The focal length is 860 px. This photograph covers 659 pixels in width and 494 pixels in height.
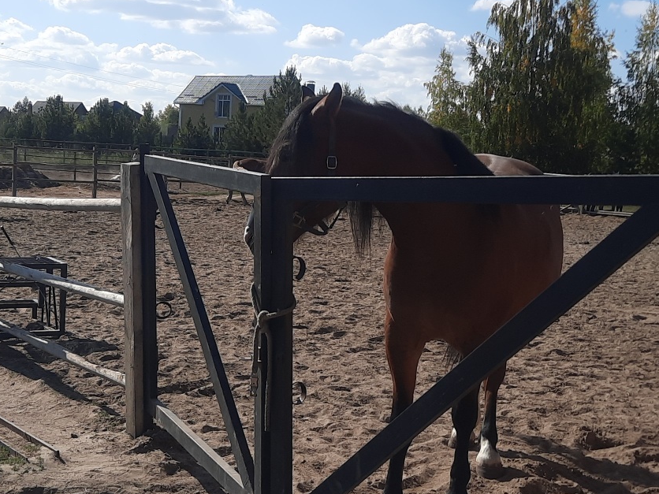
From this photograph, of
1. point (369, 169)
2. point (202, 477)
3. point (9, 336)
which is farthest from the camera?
point (9, 336)

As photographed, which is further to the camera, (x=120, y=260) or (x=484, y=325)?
(x=120, y=260)

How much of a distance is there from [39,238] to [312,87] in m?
9.98

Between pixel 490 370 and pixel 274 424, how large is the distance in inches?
41.9

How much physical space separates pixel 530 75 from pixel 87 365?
1052 inches

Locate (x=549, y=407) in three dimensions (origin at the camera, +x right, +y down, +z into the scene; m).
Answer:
(1.27, 0.93, 5.04)

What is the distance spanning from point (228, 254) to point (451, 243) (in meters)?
8.32

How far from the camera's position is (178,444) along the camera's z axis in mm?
4393

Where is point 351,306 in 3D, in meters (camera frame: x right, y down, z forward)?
(0.21, 0.55, 8.06)

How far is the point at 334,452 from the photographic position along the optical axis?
417cm

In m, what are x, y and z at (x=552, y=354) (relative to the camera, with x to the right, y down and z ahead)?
(1.63, 0.79, 6.34)

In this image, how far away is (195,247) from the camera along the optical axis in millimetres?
12167

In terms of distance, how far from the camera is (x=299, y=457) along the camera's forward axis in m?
4.12

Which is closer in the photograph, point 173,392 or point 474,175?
point 474,175

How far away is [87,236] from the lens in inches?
512

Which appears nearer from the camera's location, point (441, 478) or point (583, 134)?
point (441, 478)

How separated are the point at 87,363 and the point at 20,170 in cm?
2323

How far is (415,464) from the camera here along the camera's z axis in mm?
4201

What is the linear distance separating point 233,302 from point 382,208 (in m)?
4.64

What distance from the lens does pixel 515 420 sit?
190 inches

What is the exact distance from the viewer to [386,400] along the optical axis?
501 cm

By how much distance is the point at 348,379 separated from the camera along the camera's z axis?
5.47 m

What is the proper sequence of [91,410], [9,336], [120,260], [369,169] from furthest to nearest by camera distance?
[120,260] → [9,336] → [91,410] → [369,169]
